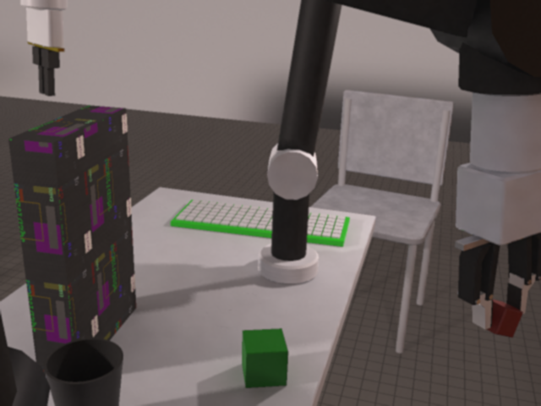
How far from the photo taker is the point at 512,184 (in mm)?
479

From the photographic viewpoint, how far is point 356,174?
13.606 ft

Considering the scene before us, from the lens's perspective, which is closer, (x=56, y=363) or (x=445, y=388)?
(x=56, y=363)

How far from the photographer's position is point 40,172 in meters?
0.693

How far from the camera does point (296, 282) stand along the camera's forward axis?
104.7 centimetres

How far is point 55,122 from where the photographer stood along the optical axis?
2.496 ft

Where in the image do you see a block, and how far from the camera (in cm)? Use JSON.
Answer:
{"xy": [505, 319], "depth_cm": 54.0}

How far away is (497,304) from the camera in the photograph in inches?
21.51

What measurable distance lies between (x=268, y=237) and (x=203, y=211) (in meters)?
0.169

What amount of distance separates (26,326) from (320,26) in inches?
24.54

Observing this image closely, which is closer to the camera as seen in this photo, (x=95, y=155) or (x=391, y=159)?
(x=95, y=155)

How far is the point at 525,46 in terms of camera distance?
418 millimetres

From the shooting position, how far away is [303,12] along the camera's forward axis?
922 millimetres

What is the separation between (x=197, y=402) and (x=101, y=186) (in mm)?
301

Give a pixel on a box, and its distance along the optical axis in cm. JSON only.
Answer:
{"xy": [75, 226], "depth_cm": 74.4}

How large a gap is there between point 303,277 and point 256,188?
279.1 cm

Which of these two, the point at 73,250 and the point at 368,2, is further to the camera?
the point at 73,250

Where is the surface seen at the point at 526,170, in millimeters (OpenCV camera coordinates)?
(200, -25, 479)

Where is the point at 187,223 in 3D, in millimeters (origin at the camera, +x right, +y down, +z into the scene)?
(-171, 42, 1254)
